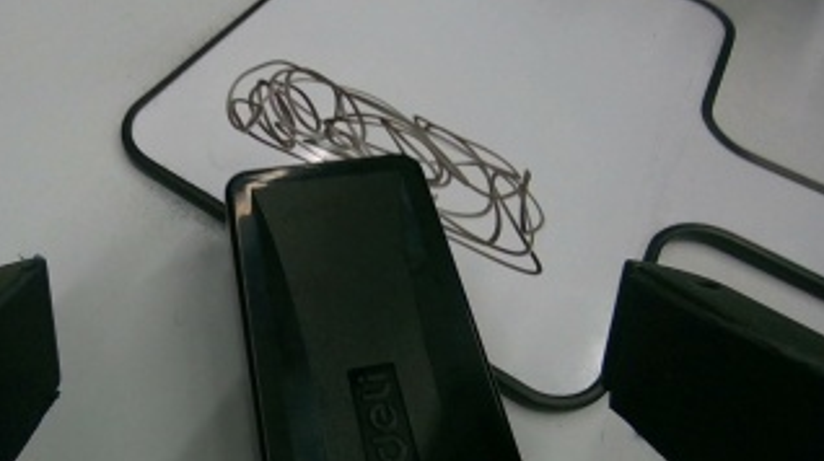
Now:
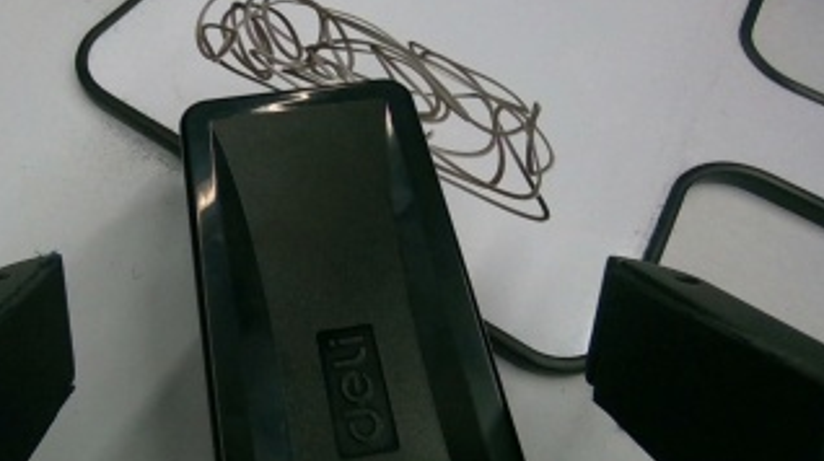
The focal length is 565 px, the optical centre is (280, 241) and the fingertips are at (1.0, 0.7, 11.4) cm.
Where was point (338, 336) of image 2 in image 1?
[366, 373]
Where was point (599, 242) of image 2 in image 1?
[587, 293]
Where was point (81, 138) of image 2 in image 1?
[125, 198]
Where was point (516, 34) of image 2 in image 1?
[508, 110]
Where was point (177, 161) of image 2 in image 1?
[214, 221]
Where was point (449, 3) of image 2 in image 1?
[448, 82]
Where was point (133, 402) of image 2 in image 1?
[180, 435]
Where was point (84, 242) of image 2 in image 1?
[129, 290]
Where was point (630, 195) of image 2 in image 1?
[613, 252]
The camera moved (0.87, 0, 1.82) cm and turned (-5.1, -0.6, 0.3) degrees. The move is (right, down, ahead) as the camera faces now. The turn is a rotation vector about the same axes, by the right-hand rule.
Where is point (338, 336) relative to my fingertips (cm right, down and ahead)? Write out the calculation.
In image 1: (366, 373)
Lens distortion: small
Corrected for the turn = (366, 373) rotated by (5.1, 0.6, -0.3) degrees = (371, 321)
Disparity in x = 371 - 338 = 33 px
Pixels from centre = 371 - 280 = 91 px
Depth = (focal length · move right - pixels from centre · move ahead) / disparity = (565 · 0.87 - 91 · 1.82) / 33 = (491.55 - 165.62) / 33 = 325.93 / 33 = 9.9 cm
Right of the camera = (x - centre x) · depth / focal length = (338 - 280) · 9.9 / 565 = 1.0 cm
Down from the camera = (y - centre y) · depth / focal length = (336 - 241) · 9.9 / 565 = 1.7 cm
Offset = (right, down, depth) - fingertips = (1.0, 1.7, 9.9) - (1.0, 0.7, 11.4) = (0.0, 1.0, -1.5) cm
Between the fingers? yes
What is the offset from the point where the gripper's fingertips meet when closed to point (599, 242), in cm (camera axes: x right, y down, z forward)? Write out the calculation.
In image 1: (587, 293)
Lens distortion: small
Corrected for the turn = (587, 293) rotated by (5.1, 0.6, -0.3) degrees = (594, 241)
Disparity in x = 594 - 599 = -5 px, too small to triangulate
Depth ≈ 14.1 cm
Right of the camera = (x - centre x) · depth / focal length = (599 - 280) · 14.1 / 565 = 8.0 cm
Down from the camera = (y - centre y) · depth / focal length = (242 - 241) · 14.1 / 565 = 0.0 cm
Offset = (right, down, depth) - fingertips = (8.0, 0.0, 14.1) - (1.0, 0.7, 11.4) = (7.0, -0.7, 2.7) cm
Between the fingers? no
